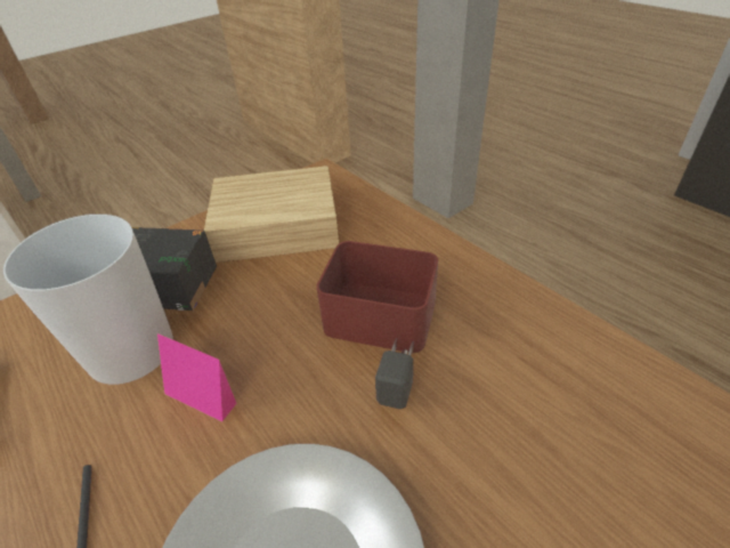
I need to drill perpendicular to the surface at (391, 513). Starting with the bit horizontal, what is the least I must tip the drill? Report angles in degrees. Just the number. 60
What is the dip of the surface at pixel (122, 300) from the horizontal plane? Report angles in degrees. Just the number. 87
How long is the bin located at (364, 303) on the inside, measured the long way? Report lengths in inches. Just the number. 3
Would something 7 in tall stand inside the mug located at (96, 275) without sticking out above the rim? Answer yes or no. no
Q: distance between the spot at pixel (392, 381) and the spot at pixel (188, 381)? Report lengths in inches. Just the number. 6
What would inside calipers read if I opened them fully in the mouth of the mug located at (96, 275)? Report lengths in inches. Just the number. 3
